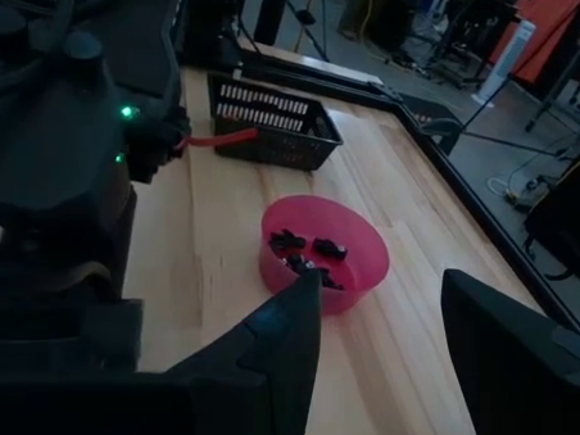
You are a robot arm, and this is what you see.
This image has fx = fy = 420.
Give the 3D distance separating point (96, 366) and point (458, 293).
About 15.4 cm.
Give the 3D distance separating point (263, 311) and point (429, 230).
About 47.3 cm.
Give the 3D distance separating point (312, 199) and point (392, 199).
About 17.7 cm.
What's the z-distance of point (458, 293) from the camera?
Maybe 8.8 cm.
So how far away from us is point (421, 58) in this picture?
Around 443.5 cm.
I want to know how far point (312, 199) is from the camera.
Approximately 40.8 cm.
